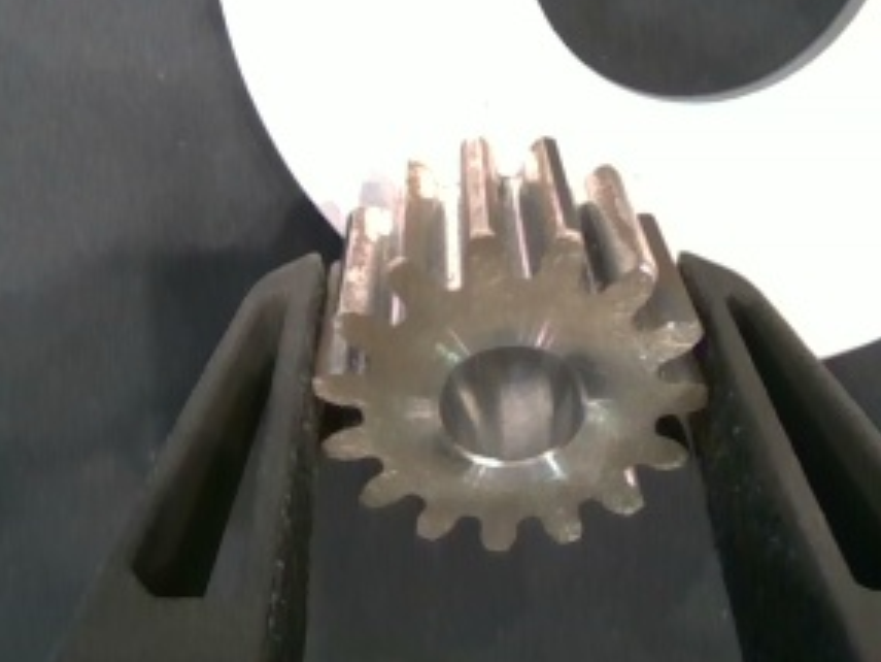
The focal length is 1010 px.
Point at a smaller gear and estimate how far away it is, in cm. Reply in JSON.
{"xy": [505, 385], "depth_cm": 10.5}
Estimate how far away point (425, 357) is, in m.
0.100
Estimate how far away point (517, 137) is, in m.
0.149
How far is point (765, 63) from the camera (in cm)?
14.6
